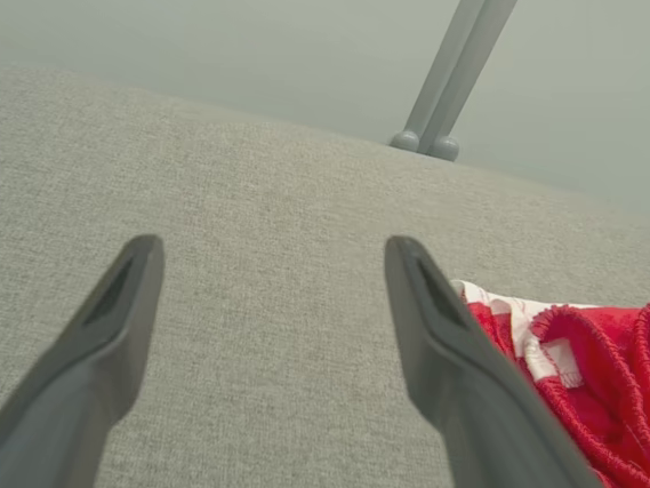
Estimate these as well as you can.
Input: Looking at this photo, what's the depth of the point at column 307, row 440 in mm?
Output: 207
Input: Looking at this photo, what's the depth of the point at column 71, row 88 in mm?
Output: 351
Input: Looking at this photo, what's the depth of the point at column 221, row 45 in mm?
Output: 640
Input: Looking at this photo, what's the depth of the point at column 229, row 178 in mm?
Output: 317
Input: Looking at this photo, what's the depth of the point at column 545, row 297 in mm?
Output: 319
